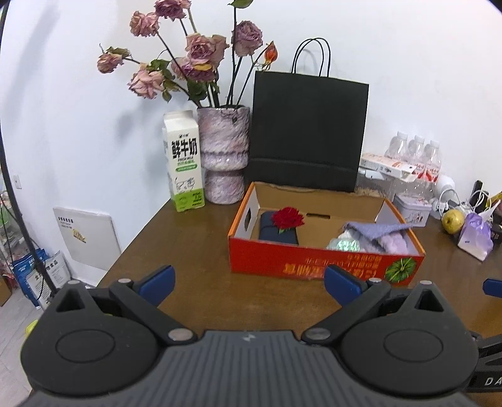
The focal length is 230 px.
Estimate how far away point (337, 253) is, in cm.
31.8
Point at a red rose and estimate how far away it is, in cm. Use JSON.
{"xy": [288, 218], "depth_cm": 41.6}
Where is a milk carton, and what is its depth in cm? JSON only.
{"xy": [182, 146], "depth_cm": 48.1}
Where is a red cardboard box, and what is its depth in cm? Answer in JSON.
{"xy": [326, 211], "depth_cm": 53.4}
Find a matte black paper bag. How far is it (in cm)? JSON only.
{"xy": [307, 127], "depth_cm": 47.3}
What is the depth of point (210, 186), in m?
0.57
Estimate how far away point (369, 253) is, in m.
0.31
